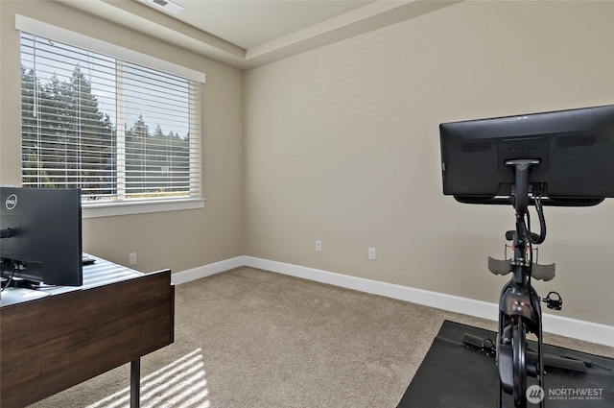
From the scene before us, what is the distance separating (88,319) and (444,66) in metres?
3.00

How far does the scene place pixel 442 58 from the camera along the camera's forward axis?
2787 mm

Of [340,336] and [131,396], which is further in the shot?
[340,336]

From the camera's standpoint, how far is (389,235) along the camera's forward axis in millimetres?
3154

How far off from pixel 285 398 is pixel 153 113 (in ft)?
9.59

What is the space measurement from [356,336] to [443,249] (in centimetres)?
113

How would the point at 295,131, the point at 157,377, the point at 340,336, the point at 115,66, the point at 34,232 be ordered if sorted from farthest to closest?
the point at 295,131 → the point at 115,66 → the point at 340,336 → the point at 157,377 → the point at 34,232

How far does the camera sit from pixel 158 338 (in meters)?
1.48

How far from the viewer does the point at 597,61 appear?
222cm

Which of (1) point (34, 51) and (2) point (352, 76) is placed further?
(2) point (352, 76)

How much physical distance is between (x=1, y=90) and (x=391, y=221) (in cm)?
323

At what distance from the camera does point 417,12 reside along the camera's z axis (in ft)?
9.11

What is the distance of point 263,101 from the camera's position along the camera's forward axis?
4.04 meters

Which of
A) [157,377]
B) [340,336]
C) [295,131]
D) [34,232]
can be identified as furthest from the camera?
[295,131]

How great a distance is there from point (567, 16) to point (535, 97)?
554 mm

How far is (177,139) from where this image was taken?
3.57m

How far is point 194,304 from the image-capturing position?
2.93 metres

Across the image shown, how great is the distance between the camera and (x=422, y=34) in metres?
2.86

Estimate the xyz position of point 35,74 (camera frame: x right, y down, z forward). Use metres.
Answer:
(-2.06, -0.98, 2.48)

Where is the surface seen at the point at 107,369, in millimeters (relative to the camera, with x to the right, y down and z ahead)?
(-804, 666, 1316)

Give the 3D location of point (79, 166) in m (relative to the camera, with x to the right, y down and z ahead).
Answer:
(-1.94, -0.32, 2.77)

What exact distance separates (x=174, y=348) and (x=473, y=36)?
324cm

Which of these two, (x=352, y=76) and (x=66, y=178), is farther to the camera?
(x=352, y=76)
